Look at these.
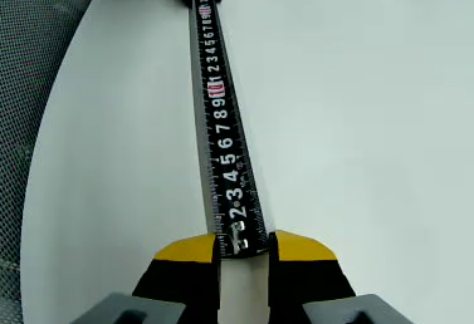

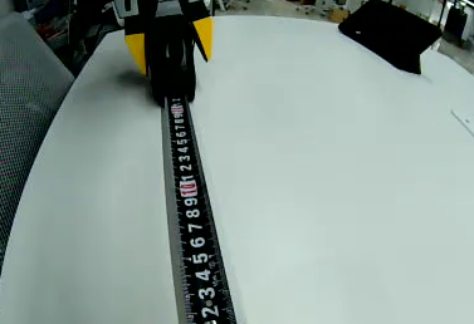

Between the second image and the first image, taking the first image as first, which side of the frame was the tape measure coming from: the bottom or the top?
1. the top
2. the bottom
1
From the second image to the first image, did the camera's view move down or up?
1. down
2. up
1
